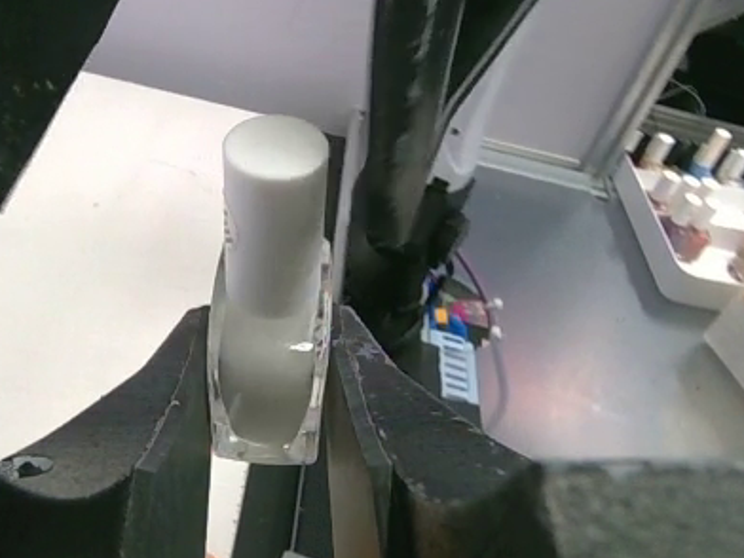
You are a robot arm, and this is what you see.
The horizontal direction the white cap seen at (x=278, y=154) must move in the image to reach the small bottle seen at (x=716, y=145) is right.
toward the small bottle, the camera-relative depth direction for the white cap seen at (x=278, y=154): farther
